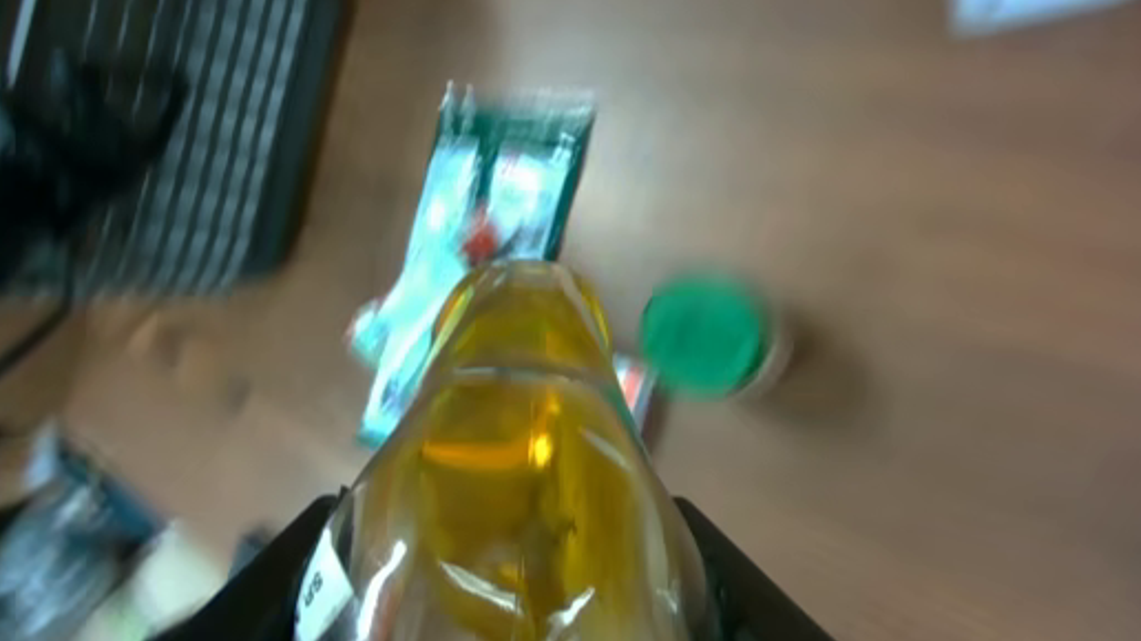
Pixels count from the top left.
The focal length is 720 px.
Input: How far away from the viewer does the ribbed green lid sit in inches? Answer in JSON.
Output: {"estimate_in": 14.9}
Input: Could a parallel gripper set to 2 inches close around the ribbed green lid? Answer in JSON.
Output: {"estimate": false}
